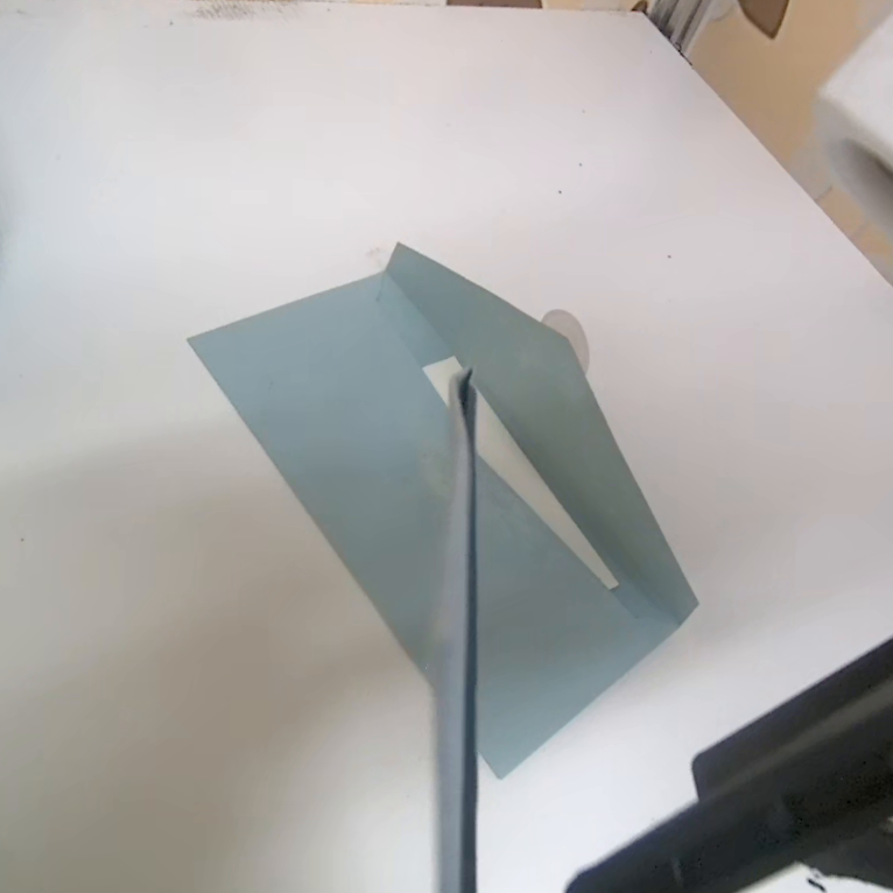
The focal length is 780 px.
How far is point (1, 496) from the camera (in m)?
0.28
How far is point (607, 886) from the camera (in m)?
0.10
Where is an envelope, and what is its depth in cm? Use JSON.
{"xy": [334, 374], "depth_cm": 35.3}
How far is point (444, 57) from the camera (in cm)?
53.1
